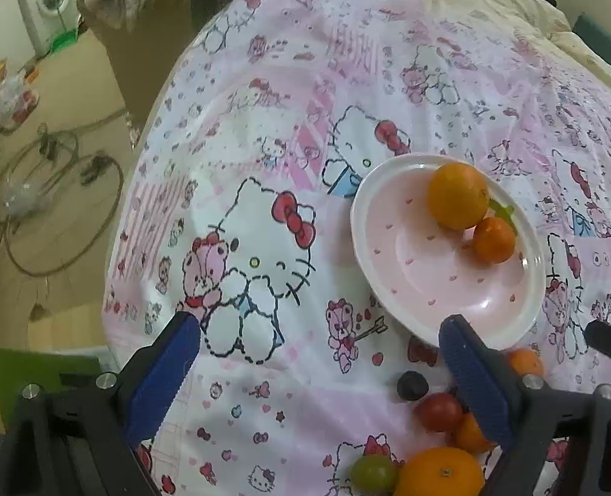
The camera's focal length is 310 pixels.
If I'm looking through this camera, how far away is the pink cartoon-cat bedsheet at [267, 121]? Roughly 272 millimeters
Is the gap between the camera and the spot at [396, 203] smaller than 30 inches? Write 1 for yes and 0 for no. 1
